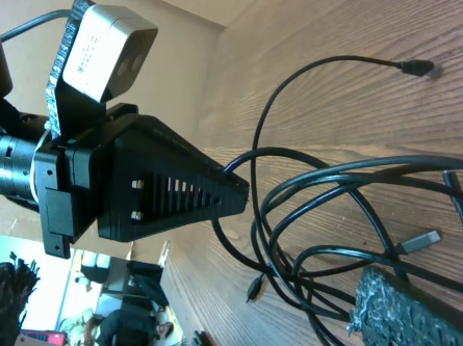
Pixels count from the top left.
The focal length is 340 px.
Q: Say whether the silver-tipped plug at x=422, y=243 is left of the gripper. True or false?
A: False.
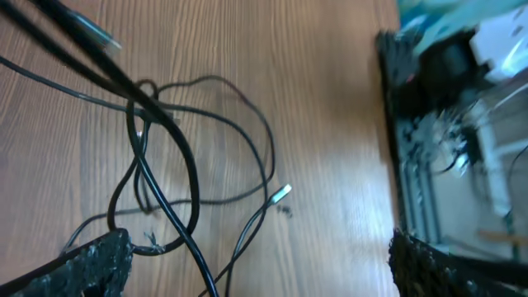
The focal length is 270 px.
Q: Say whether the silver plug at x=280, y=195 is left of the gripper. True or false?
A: False.
